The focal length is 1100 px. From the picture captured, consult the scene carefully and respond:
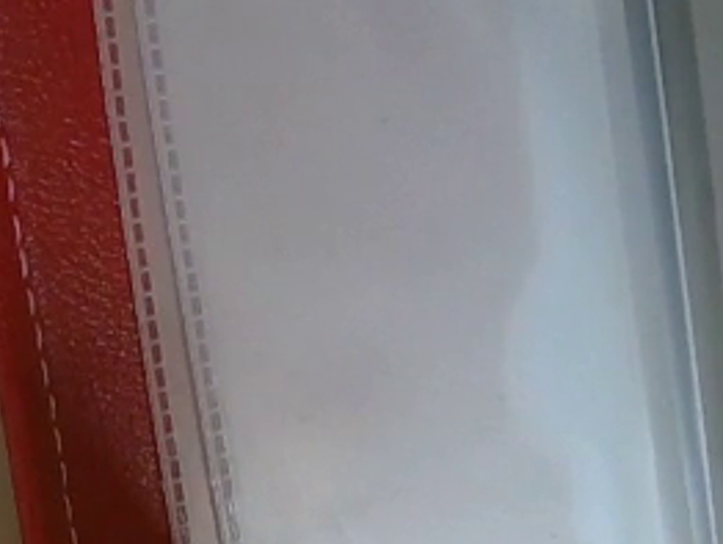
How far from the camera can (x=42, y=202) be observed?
85 mm

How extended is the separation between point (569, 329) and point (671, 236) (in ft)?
0.065

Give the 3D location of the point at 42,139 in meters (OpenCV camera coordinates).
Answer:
(-0.025, -0.011, 0.085)

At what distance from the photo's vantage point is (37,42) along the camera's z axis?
8.4cm

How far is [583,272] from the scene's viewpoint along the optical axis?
4.68 inches

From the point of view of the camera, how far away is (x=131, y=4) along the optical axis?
8.8 centimetres

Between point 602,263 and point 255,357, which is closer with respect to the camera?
point 255,357

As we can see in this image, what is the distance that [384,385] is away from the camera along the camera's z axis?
0.103 meters

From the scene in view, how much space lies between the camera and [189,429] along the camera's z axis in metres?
0.091

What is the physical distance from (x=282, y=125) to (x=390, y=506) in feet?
0.121

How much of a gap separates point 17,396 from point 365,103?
4.1cm

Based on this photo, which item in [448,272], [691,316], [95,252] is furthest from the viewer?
[691,316]

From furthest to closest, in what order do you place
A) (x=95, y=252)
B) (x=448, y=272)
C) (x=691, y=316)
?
(x=691, y=316) > (x=448, y=272) > (x=95, y=252)

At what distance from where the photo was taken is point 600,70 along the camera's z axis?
0.393ft

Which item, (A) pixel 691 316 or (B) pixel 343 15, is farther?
(A) pixel 691 316

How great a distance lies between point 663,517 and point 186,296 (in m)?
0.066

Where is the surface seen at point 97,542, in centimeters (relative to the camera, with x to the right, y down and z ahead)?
(-2.2, 2.2, 8.9)

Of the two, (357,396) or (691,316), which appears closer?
(357,396)

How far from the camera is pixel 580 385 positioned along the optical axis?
11.9 cm

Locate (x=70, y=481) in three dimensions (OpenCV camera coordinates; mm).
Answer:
(-24, 17, 87)

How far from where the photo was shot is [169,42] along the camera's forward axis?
89 mm

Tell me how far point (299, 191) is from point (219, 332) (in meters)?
0.014
